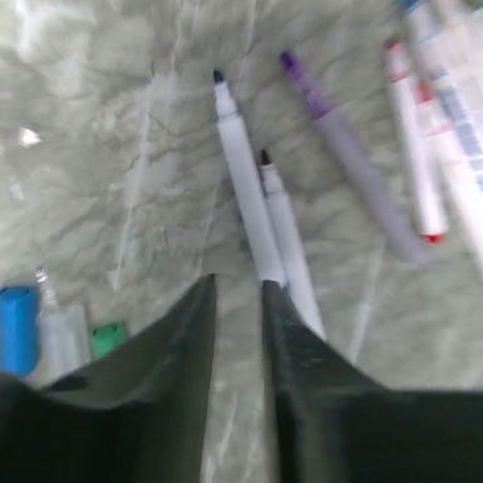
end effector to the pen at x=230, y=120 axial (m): 0.06
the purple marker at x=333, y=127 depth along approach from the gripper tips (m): 0.07
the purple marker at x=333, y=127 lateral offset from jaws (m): 0.03 to the right
